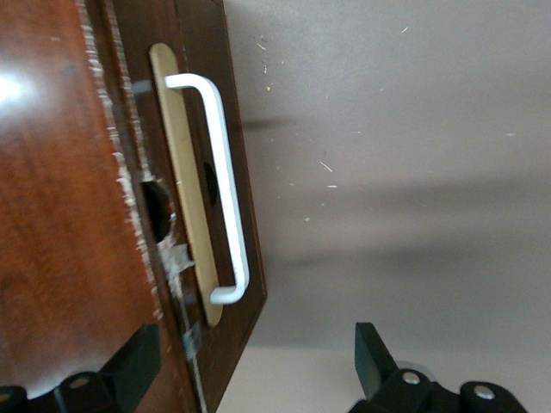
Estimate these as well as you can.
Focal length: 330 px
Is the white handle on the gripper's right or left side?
Left, judging by the image.

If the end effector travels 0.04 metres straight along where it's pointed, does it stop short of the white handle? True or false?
true

